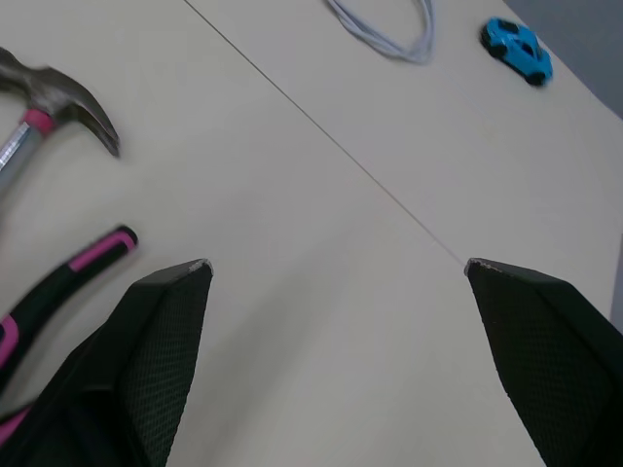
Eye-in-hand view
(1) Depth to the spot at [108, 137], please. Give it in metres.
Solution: About 0.186 m.
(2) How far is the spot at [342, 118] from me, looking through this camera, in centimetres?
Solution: Roughly 28.0 cm from the viewpoint.
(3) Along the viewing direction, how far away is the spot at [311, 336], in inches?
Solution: Roughly 8.0 in from the viewpoint.
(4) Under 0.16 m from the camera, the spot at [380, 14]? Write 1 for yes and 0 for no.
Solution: 0
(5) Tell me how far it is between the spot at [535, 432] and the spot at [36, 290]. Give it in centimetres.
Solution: Straight line: 17.0 cm.
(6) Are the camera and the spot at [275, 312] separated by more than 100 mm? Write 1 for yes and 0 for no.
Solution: 1
